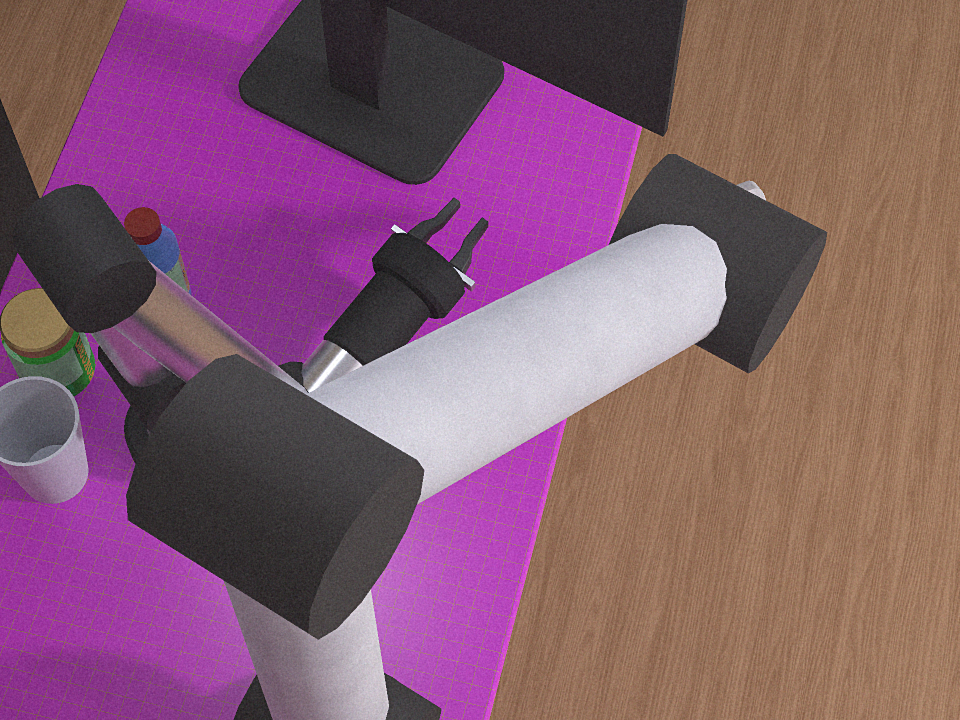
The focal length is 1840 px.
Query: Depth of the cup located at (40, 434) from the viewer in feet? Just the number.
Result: 5.2
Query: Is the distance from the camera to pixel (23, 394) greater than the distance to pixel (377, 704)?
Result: yes
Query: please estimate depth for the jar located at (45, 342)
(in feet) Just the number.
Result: 5.1
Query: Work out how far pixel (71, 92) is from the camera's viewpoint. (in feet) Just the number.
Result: 9.3
